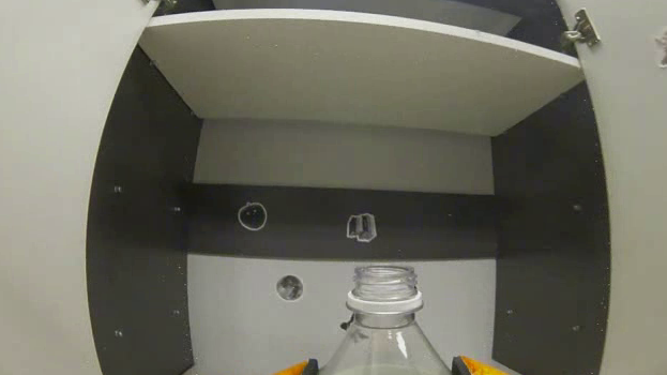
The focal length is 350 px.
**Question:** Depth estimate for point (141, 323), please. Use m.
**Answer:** roughly 0.301 m

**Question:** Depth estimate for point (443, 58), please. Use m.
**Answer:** roughly 0.318 m

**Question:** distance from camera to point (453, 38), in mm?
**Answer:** roughly 282 mm

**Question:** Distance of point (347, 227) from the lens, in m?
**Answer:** roughly 0.481 m

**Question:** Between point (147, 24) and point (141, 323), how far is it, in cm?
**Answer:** roughly 33.2 cm

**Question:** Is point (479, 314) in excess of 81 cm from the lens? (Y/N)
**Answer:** N

